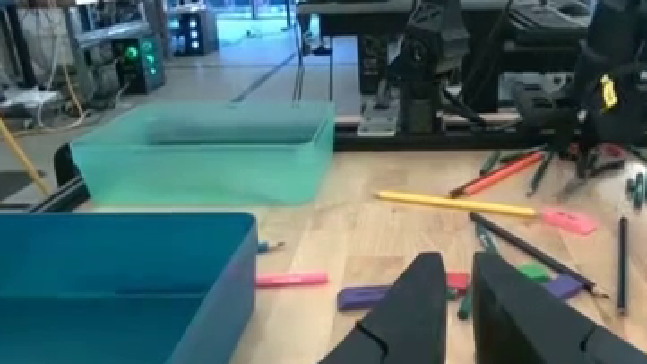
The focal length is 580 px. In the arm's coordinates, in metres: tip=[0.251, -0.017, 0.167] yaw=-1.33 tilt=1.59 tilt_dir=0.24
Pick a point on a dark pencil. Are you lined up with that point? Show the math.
Dark pencil: at (479, 219)
Going straight down, the gripper lands: below the image
Offset right in the image: about 0.055 m
Offset up in the image: about 0.414 m
Image right, in the arm's axes = (cos(yaw), sin(yaw)) = (cos(-1.33), sin(-1.33)) = (0.238, -0.971)
Image up, in the arm's axes = (-sin(yaw), cos(yaw)) = (0.971, 0.238)
Move = offset right * image right + offset up * image up = 0.055 * (0.238, -0.971) + 0.414 * (0.971, 0.238) = (0.415, 0.045) m
New position = tip + move = (0.251, -0.017) + (0.415, 0.045) = (0.666, 0.028) m
Length of the move = sqrt(0.415^2 + 0.045^2) = 0.417 m
Lined up (within 0.02 m)? 0.417 >= 0.02, so no
